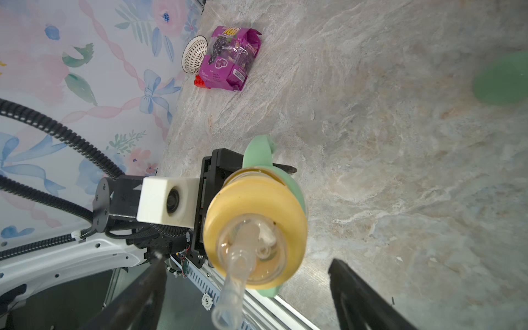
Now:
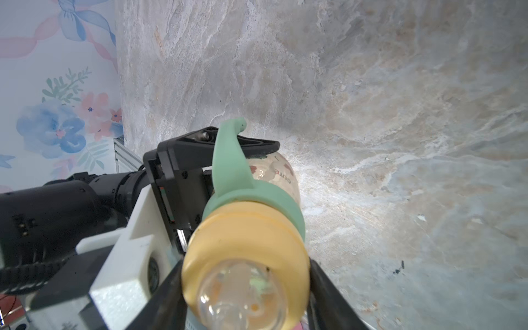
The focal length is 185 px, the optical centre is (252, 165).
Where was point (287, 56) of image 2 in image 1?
[303, 144]
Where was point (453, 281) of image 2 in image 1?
[430, 313]
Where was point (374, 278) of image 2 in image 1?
hidden
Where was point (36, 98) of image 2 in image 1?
[103, 145]
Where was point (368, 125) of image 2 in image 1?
[356, 191]
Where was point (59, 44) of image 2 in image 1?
[134, 114]
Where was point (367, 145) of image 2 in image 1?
[357, 204]
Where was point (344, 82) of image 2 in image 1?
[340, 164]
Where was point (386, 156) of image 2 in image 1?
[370, 212]
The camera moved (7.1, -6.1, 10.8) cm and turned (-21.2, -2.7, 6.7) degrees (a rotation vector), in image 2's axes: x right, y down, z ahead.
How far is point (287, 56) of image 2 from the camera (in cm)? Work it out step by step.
Same point in image 1: (303, 144)
Lens distortion: small, but non-square pixels can throw off triangulation
Depth by eye ≈ 26.2 cm
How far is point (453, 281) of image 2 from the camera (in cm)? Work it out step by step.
Same point in image 1: (430, 313)
Lens distortion: small, but non-square pixels can throw off triangulation
Depth by eye ≈ 21.7 cm
